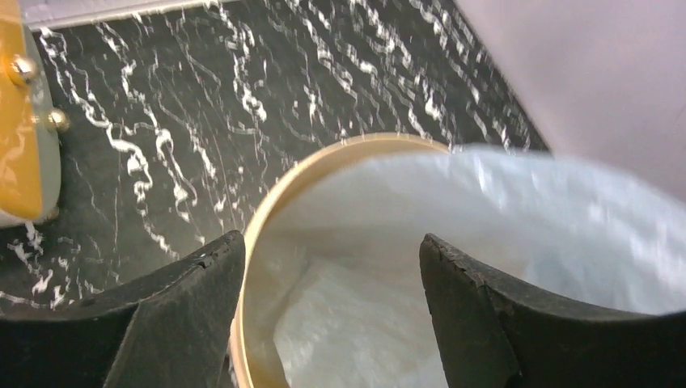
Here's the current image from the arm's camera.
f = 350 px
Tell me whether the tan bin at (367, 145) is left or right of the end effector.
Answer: Right, that's it.
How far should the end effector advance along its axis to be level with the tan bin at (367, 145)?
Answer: About 4.1 in along the axis.
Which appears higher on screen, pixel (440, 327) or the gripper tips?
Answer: The gripper tips are higher in the image.
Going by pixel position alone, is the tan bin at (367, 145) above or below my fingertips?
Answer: The tan bin at (367, 145) appears above the fingertips in the image.
